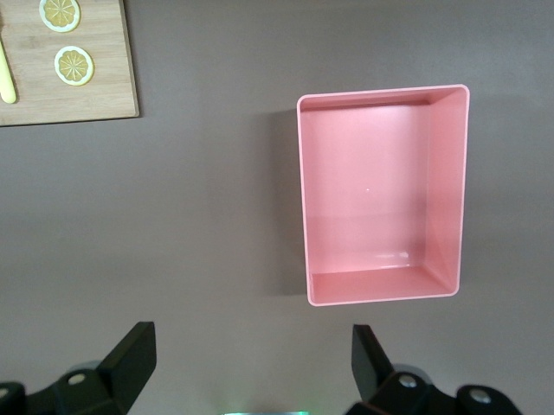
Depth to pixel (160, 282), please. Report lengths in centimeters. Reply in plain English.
The depth is 62.5 centimeters.

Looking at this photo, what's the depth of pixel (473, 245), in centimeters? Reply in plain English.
Roughly 61.4 centimeters.

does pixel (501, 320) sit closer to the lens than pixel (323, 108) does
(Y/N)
N

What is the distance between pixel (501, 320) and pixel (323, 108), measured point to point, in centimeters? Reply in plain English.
Approximately 53.7 centimeters.

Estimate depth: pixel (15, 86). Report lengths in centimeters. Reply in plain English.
53.2 centimeters from the camera.

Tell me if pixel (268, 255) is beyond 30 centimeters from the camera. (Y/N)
Y

